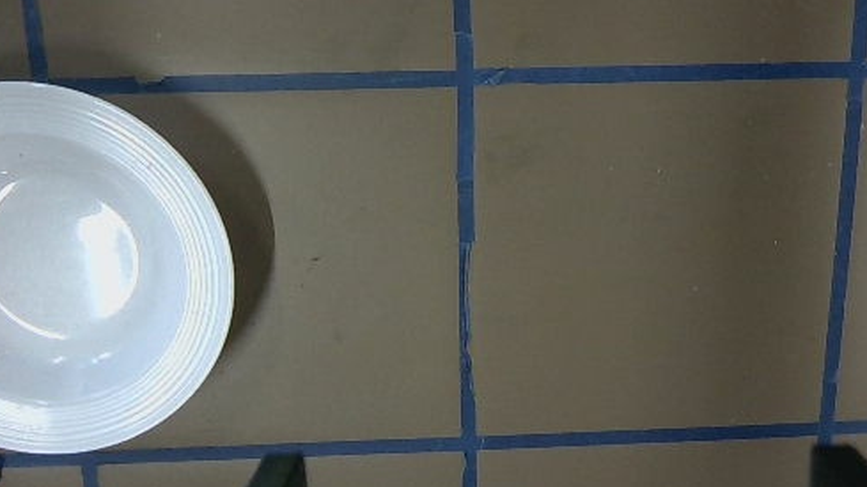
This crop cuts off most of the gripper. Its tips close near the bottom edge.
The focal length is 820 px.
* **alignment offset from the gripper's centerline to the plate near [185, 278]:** left by 19.1 cm, down by 4.1 cm
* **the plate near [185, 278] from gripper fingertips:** 37.2 cm
